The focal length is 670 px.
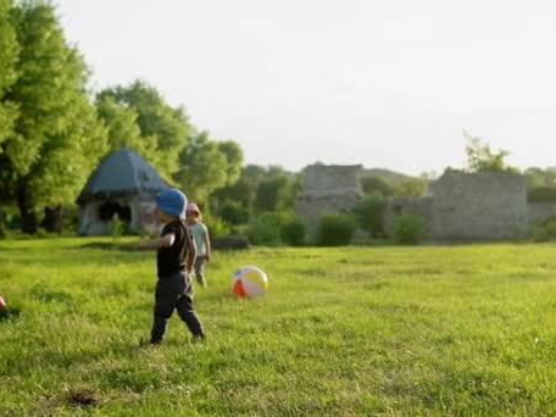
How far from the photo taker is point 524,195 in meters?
45.1

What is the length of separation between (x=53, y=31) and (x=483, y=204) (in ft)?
94.9

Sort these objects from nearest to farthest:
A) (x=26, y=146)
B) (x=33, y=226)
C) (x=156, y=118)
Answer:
(x=26, y=146)
(x=33, y=226)
(x=156, y=118)

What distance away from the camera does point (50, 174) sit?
3858 centimetres

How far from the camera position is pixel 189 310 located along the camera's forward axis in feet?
24.4

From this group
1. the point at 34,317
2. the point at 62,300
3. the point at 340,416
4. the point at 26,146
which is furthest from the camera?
the point at 26,146

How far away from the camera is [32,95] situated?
3634 centimetres

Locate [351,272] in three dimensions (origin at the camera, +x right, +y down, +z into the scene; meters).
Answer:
(1.77, 1.54, 16.15)

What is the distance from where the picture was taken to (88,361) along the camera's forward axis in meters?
6.45

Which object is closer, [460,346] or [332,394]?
[332,394]

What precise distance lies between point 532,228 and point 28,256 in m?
32.7

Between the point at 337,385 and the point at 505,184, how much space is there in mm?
42380

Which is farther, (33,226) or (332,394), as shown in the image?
(33,226)

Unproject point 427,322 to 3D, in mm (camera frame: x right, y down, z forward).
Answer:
(1818, 1388, 8157)

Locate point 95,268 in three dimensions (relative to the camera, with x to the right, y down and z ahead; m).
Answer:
(-4.28, 1.42, 15.96)

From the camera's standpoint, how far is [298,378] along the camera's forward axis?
5474 mm

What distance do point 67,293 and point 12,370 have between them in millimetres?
4880

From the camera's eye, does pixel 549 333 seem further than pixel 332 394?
Yes

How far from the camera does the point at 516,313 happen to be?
28.2ft

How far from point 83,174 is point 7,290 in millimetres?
31102

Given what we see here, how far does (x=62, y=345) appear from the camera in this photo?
23.4 feet

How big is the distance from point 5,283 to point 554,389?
35.2 feet

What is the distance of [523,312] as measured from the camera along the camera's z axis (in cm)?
876
